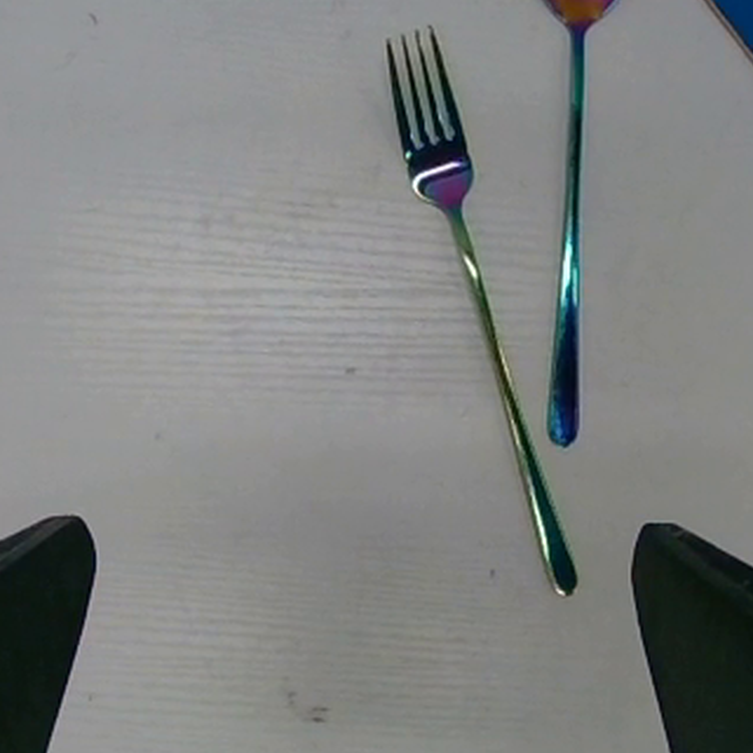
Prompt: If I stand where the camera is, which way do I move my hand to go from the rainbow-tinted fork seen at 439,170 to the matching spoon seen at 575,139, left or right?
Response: right

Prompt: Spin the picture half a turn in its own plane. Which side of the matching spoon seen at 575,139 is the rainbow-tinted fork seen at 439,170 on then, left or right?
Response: right

